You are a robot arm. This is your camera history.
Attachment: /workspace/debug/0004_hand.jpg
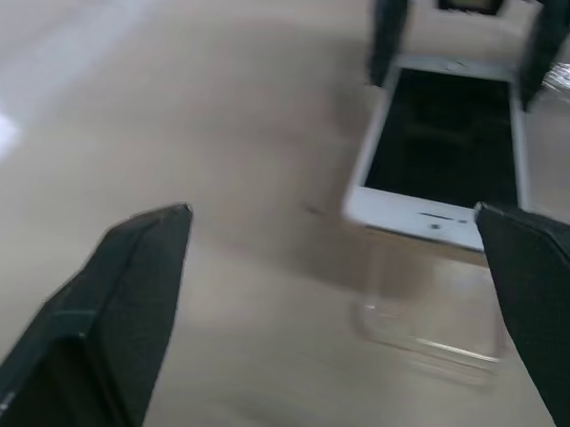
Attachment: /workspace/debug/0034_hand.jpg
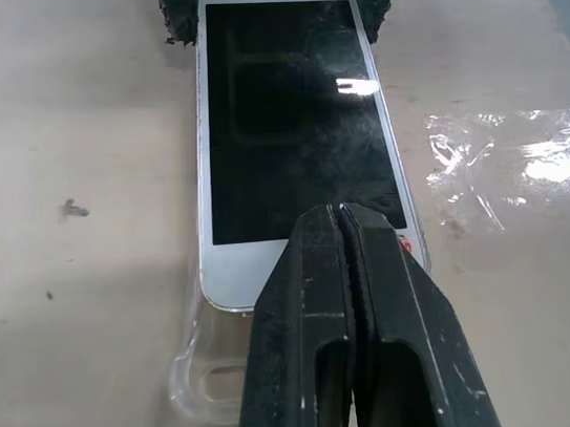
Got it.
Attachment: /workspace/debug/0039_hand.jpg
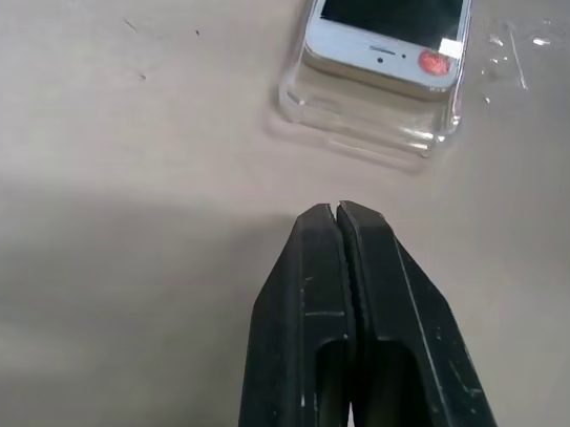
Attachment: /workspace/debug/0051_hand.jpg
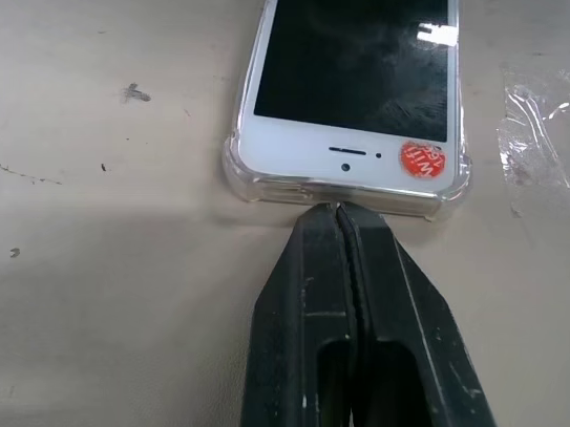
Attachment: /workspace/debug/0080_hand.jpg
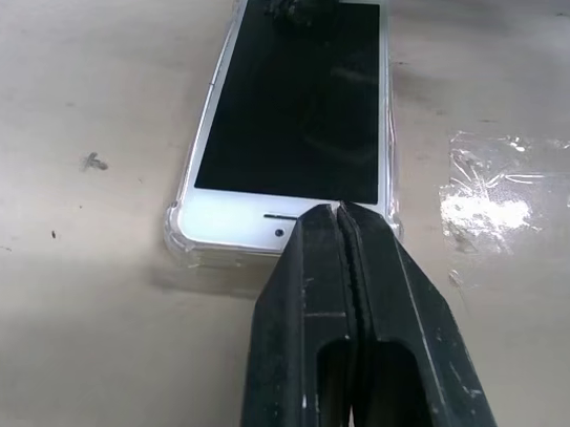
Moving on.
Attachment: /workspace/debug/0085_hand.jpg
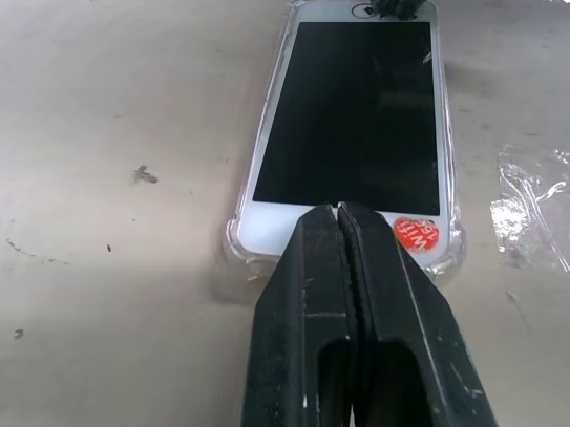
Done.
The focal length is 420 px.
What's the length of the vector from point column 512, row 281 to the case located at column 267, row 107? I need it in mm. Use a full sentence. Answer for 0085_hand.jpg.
The 3D distance between point column 512, row 281 and the case located at column 267, row 107 comes to 89mm.
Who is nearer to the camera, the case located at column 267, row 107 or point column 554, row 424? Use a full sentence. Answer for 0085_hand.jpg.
From the camera's viewpoint, the closer of the case located at column 267, row 107 and point column 554, row 424 is point column 554, row 424.
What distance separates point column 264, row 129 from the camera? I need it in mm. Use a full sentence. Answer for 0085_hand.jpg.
In camera coordinates, point column 264, row 129 has a depth of 130mm.
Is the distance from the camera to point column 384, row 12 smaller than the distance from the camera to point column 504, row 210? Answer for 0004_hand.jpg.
No.
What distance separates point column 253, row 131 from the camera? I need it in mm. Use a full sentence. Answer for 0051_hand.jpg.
The z-distance from the camera to point column 253, row 131 is 103mm.
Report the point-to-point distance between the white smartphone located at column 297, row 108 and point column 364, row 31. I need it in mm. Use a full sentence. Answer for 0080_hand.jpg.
The distance of the white smartphone located at column 297, row 108 from point column 364, row 31 is about 45mm.
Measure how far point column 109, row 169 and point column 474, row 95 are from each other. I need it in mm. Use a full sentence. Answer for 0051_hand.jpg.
The actual distance between point column 109, row 169 and point column 474, row 95 is close to 106mm.
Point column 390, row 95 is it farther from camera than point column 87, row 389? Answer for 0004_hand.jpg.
Yes.
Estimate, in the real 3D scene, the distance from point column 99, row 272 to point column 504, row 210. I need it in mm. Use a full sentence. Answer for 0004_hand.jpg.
The segment joining point column 99, row 272 and point column 504, row 210 has a length of 82mm.
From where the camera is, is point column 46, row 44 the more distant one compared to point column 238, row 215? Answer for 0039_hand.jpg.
Yes.
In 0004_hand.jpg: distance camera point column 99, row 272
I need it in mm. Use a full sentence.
Seen from the camera, point column 99, row 272 lies at a depth of 67mm.
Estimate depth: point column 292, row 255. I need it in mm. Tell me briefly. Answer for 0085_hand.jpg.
From the lens, point column 292, row 255 is about 74mm away.
